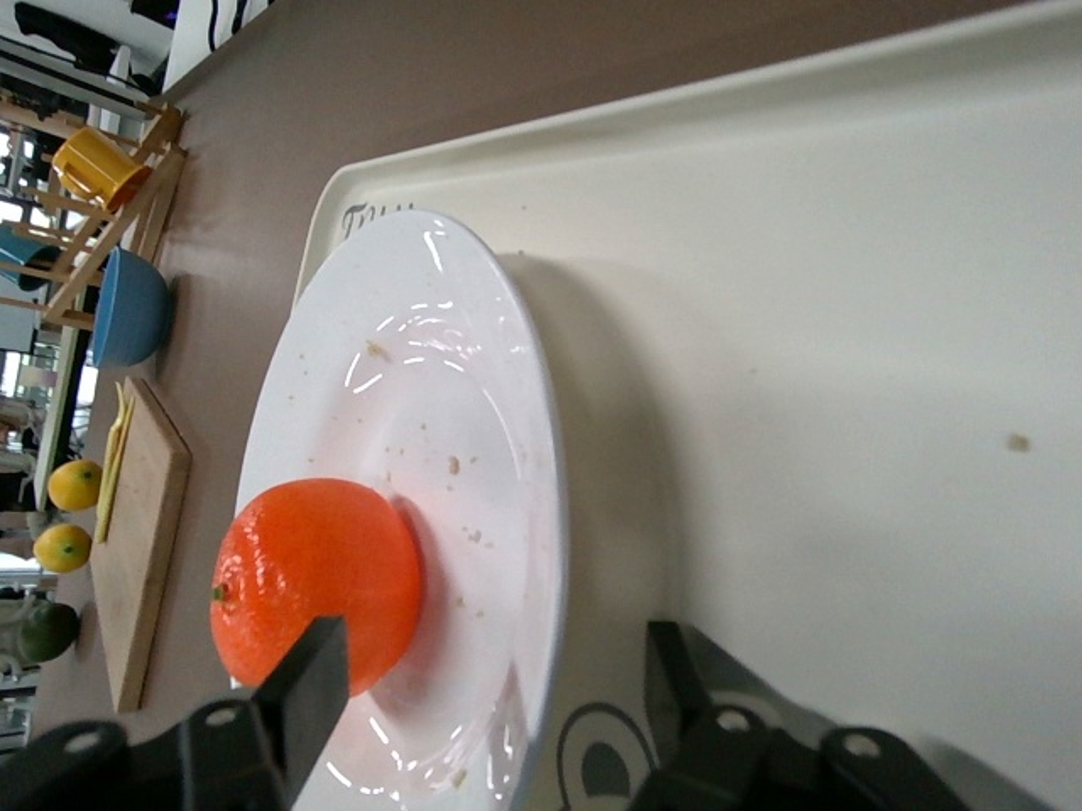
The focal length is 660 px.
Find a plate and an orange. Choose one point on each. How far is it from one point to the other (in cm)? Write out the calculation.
Plate: at (408, 389), depth ≈ 23.3 cm
Orange: at (322, 548), depth ≈ 19.2 cm
Difference across the image ≈ 5.1 cm
Depth difference = 23.3 − 19.2 = 4.1 cm
Straight-line distance = √(difference across the image² + depth difference²) = √(5.1² + 4.1²) = 6.5 cm
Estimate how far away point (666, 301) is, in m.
0.160
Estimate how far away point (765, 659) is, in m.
0.128
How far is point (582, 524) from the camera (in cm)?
17.2
